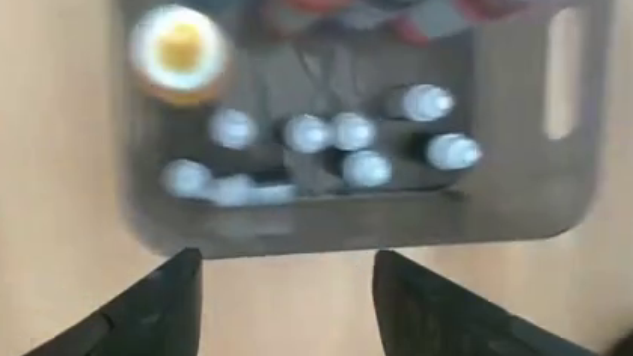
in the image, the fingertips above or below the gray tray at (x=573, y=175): below
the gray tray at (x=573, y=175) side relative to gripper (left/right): right
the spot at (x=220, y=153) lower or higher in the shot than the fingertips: higher
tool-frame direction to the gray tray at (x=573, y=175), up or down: down
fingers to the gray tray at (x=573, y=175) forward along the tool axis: 18.6 centimetres
